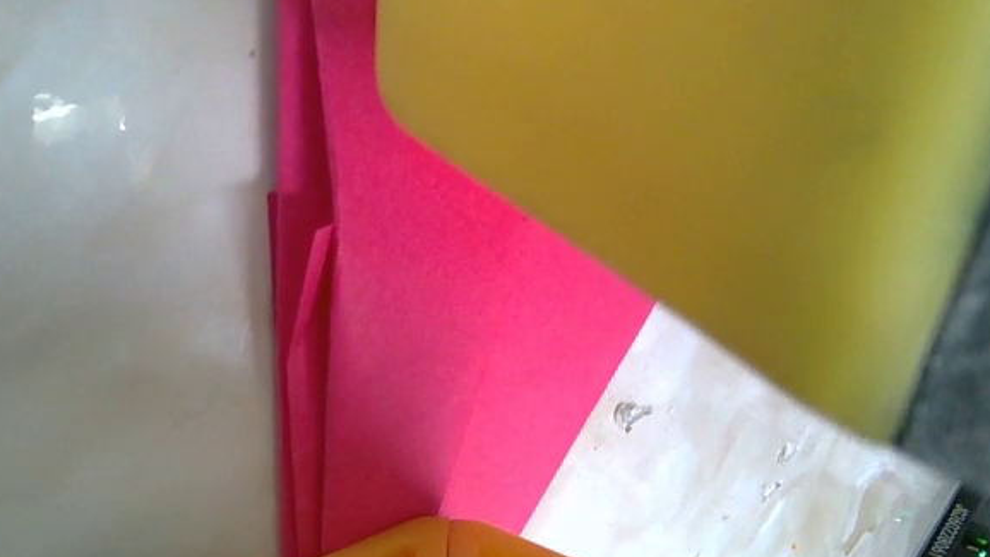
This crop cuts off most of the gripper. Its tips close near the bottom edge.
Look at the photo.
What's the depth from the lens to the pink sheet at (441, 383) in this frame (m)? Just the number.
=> 0.087
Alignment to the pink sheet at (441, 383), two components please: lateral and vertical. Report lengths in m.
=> left by 0.001, up by 0.025
